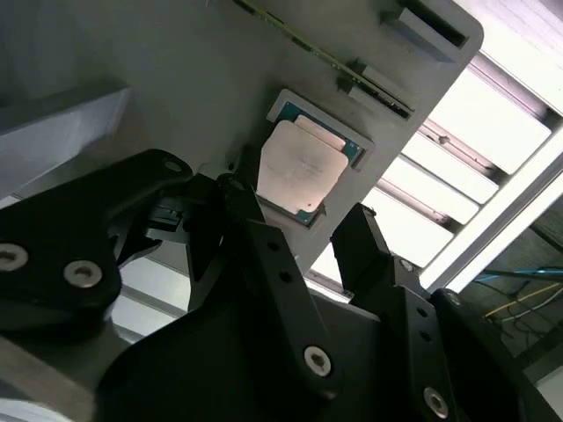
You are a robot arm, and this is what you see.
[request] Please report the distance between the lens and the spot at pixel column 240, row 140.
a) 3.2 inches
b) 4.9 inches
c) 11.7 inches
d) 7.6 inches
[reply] d
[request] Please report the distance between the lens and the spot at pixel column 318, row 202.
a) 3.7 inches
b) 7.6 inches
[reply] b
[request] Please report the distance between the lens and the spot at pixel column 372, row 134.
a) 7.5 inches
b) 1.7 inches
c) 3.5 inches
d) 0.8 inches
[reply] a
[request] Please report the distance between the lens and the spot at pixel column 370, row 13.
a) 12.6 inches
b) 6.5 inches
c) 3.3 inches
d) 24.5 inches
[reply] b
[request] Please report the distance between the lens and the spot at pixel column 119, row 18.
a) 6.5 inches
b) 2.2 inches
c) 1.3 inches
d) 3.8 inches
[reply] a
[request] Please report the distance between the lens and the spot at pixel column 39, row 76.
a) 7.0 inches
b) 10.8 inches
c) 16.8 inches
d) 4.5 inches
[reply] a
